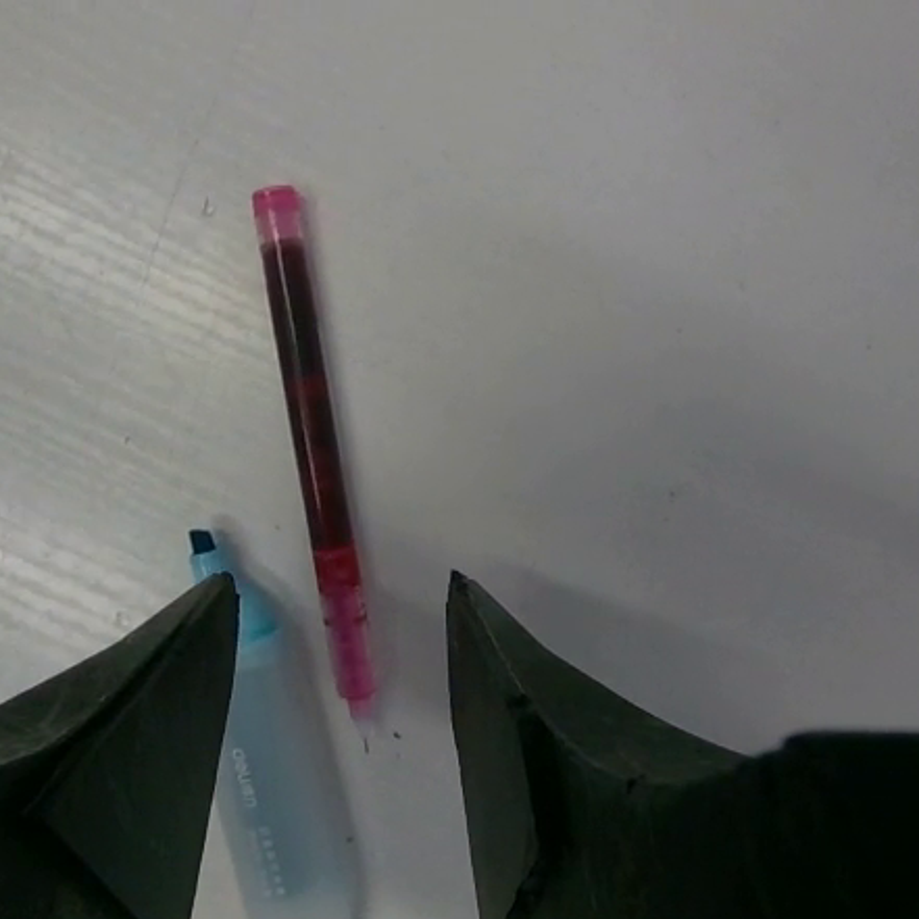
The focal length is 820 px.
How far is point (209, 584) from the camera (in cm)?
13.9
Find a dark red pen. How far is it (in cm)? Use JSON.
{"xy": [278, 207], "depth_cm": 16.6}
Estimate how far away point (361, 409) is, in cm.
17.5
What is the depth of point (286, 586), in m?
0.181
